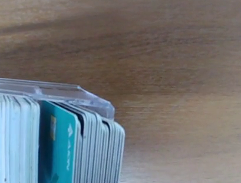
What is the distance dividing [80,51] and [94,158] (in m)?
0.092

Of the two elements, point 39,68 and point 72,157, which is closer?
point 72,157

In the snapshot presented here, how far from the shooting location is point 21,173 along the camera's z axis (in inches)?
4.15

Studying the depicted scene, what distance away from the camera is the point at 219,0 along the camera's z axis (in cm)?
16.4

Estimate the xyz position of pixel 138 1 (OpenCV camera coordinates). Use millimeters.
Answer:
(13, -62, 163)

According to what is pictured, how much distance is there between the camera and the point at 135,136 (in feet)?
0.556

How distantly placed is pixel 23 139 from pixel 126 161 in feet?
0.283

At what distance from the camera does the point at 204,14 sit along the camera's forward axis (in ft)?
0.541

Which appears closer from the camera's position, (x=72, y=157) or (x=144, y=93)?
(x=72, y=157)

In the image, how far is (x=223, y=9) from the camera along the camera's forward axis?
0.541ft

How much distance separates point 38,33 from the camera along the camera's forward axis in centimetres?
16.3

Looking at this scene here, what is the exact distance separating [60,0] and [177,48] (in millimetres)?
87

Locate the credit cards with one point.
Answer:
(63, 156)

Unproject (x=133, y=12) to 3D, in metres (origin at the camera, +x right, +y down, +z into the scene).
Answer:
(0.009, -0.054, 0.164)

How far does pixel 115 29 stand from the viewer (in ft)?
0.539

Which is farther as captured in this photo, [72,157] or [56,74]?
[56,74]

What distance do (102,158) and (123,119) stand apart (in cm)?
7.5

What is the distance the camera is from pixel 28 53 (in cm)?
16.4
